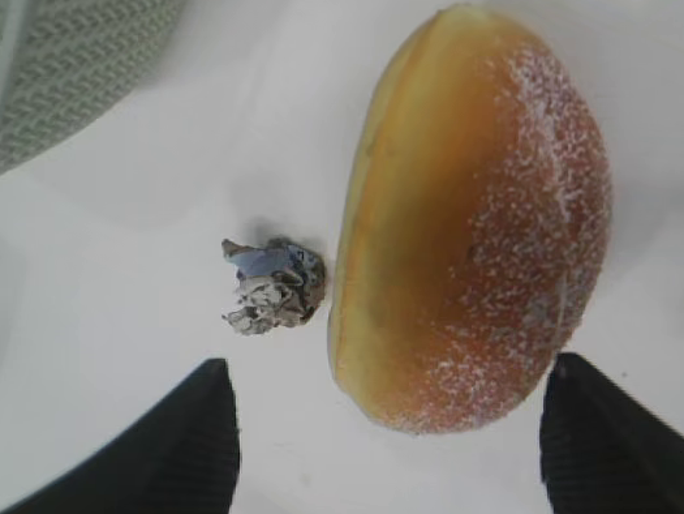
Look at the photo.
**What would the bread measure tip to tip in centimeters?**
9.8

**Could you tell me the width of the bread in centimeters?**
5.9

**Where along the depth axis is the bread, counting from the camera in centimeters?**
12.9

